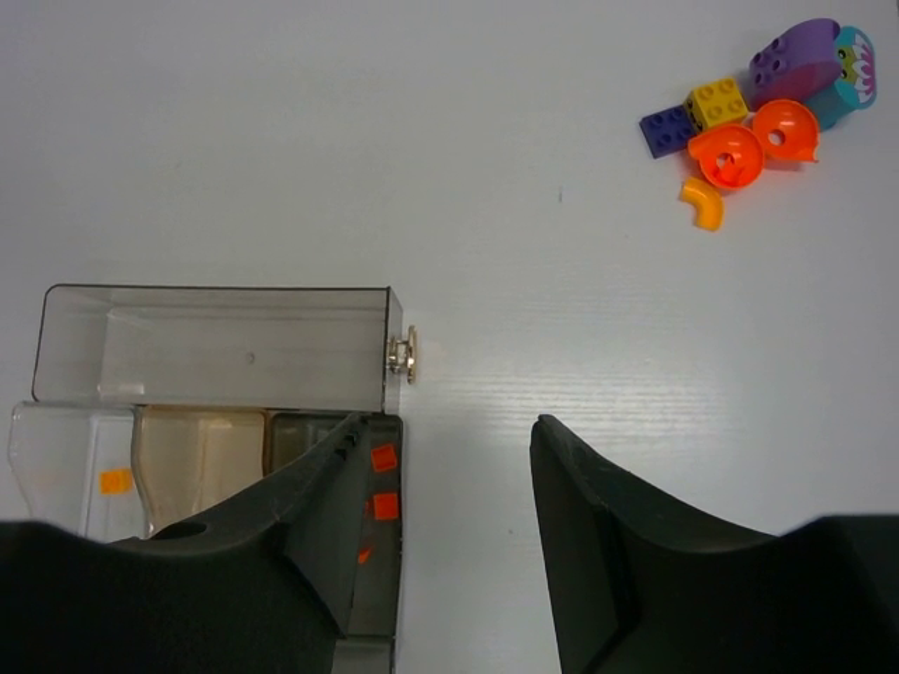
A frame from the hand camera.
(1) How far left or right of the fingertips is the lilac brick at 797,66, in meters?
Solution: right 0.233 meters
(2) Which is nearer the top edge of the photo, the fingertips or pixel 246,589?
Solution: the fingertips
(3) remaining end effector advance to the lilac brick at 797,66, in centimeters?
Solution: 29.8 centimeters
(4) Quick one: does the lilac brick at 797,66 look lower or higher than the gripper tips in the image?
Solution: higher
